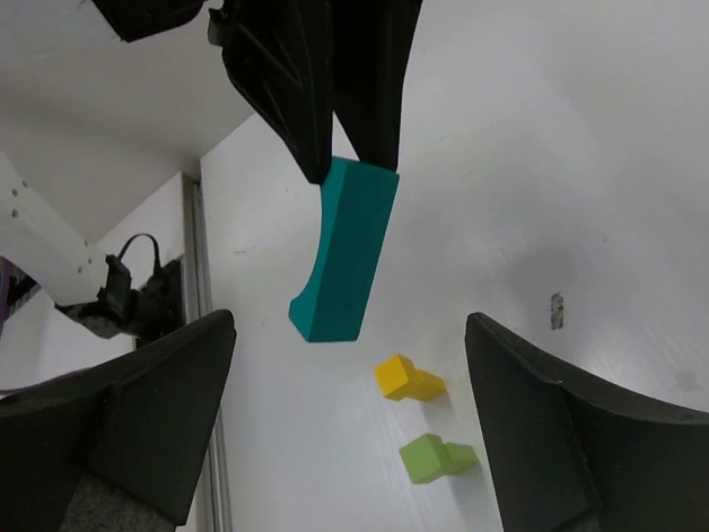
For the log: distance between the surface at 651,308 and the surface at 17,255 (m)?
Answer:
It comes to 0.571 m.
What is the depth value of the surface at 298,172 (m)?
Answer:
It's roughly 0.622 m from the lens.
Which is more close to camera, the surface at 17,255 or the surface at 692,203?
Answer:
The surface at 692,203 is nearer.
